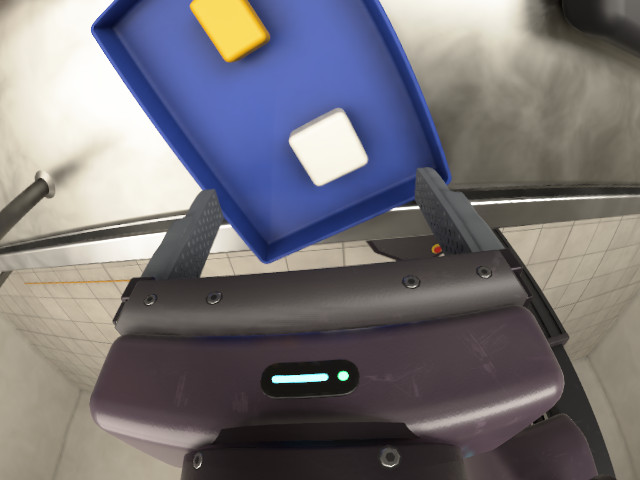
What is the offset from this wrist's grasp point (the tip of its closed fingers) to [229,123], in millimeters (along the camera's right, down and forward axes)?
(-54, -45, 7)

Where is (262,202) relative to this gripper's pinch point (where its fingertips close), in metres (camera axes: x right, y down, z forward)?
(-0.038, 0.000, 0.041)

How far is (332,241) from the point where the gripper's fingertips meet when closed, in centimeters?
7.3

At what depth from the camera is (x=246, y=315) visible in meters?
0.068

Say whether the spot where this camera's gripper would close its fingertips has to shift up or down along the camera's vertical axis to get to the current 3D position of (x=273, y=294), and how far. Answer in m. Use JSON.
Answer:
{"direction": "down", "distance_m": 0.040}

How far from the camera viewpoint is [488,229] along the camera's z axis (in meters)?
0.104

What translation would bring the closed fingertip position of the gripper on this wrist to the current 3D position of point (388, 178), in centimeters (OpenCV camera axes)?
(4.8, -1.5, 3.2)

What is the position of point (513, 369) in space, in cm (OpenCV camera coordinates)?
(3.9, 2.6, 4.7)

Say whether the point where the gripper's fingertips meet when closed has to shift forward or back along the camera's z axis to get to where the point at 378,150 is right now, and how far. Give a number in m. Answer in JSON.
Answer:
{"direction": "forward", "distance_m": 0.020}

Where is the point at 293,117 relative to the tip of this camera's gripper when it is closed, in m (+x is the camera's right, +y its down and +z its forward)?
(-0.014, -0.047, 0.007)

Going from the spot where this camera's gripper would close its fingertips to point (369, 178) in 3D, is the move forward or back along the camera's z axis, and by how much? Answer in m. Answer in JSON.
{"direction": "forward", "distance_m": 0.032}

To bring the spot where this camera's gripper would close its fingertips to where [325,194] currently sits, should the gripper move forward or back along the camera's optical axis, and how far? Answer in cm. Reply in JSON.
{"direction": "forward", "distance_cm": 3.9}

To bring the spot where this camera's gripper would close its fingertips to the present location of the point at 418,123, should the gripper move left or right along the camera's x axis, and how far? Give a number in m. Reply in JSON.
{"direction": "right", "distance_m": 0.064}

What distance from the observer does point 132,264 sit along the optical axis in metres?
1.545

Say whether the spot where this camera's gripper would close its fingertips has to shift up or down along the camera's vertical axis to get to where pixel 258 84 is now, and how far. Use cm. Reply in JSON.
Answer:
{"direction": "up", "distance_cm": 6.4}

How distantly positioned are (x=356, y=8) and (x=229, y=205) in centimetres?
14.6

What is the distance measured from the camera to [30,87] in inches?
5.31

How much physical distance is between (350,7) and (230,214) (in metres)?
0.147

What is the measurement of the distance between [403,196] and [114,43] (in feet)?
0.681

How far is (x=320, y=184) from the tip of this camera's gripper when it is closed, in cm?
1.6
